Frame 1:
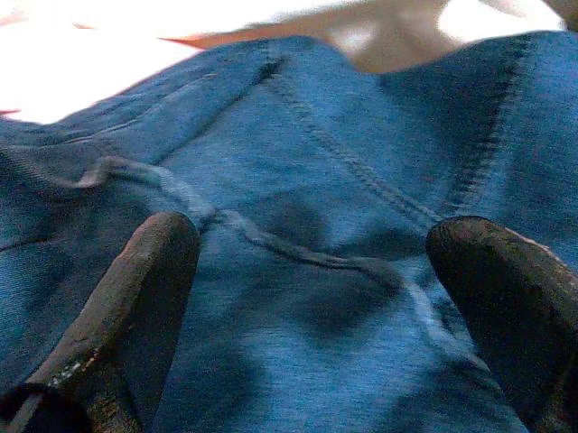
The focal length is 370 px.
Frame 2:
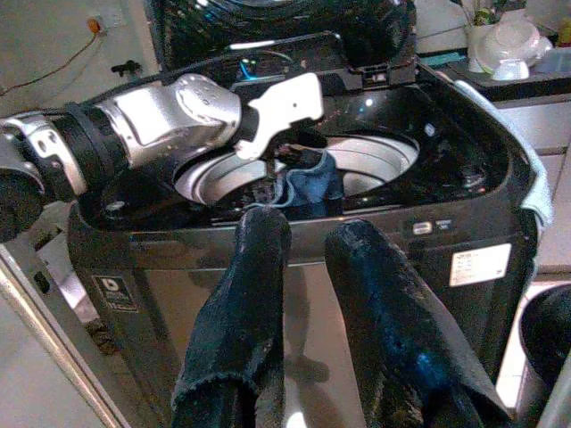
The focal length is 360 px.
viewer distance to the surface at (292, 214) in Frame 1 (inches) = 6.1
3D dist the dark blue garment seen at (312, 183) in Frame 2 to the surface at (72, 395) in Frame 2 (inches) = 20.4
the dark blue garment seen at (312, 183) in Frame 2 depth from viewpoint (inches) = 16.4
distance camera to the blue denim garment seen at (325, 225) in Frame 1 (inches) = 5.8
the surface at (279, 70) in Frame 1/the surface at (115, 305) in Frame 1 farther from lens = surface at (279, 70) in Frame 1
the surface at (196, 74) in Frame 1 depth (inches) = 7.5
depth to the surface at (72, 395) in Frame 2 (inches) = 22.6
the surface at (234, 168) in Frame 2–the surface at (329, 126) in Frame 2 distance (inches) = 8.8
